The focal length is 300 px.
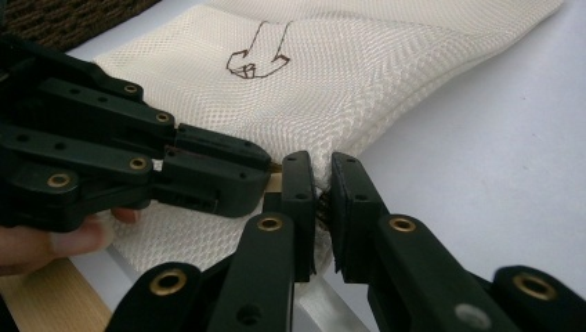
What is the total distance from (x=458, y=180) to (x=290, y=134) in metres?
0.09

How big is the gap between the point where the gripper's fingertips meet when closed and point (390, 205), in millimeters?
57

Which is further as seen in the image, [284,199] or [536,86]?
[536,86]

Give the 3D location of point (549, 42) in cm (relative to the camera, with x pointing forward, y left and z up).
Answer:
(20.9, -18.1, 8.7)

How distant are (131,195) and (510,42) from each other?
24.8cm

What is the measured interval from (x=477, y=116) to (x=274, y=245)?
0.17m

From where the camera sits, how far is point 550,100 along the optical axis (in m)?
0.18

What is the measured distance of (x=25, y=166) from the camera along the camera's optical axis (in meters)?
0.09

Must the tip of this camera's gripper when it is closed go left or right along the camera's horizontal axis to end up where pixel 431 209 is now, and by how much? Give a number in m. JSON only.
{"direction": "right", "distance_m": 0.060}

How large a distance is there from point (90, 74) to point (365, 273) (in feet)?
0.44

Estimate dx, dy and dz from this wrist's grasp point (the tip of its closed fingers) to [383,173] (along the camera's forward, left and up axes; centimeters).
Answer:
(5.0, -4.1, 0.5)

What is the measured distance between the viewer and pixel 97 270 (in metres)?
0.16

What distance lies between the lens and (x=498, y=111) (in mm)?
180

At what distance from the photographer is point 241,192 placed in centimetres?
9.8

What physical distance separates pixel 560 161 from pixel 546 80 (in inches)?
2.63

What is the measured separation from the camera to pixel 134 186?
102 mm

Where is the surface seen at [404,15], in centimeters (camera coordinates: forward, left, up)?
(25.1, -9.5, 12.7)

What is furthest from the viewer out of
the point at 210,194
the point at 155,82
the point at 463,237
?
the point at 155,82

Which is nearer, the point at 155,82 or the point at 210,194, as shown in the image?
the point at 210,194

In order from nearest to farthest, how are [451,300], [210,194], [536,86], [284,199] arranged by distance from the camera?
[451,300]
[284,199]
[210,194]
[536,86]

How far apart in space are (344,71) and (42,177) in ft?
0.55

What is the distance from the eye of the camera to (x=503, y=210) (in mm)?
142

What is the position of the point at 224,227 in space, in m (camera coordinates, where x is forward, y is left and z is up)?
(0.147, 0.033, -0.030)

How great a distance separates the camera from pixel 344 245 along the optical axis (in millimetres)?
80

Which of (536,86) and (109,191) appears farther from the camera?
(536,86)

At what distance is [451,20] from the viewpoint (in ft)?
0.78

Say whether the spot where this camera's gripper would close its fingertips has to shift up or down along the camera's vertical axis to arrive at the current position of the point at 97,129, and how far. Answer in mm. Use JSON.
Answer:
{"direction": "up", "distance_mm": 24}
